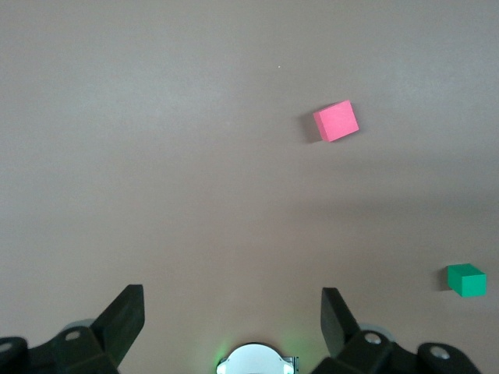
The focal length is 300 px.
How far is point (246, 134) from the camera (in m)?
0.624
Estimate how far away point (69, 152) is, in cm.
64.0
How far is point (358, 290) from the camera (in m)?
0.693
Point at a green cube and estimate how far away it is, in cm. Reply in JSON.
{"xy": [466, 280], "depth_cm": 63.0}
